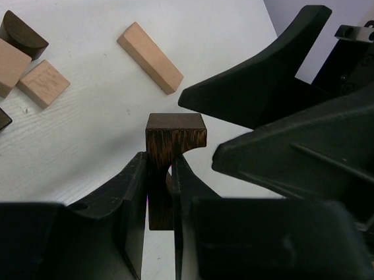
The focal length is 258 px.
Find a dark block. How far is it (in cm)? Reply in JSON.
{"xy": [175, 134], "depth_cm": 12.6}
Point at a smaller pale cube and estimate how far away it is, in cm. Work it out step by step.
Position in the image: (43, 83)
Edge pixels: (30, 97), (57, 70)
Span in the image = √((57 − 30)² + (97 − 70)²) = 38 px
Actual span ≈ 3.2 cm
Depth = focal length × actual span / span in the image = 258 × 3.2 / 38 = 21.7 cm
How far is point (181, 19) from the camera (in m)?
0.388
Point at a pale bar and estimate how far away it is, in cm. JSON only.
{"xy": [151, 58], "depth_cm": 31.2}
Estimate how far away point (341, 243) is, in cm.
3.0
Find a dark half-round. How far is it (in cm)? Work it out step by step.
Position in the image: (21, 35)
Edge pixels: (13, 46), (29, 26)
Span in the image = √((29 − 13)² + (46 − 26)²) = 26 px
Actual span ≈ 2.0 cm
Depth = focal length × actual span / span in the image = 258 × 2.0 / 26 = 19.8 cm
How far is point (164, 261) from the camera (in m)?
0.284
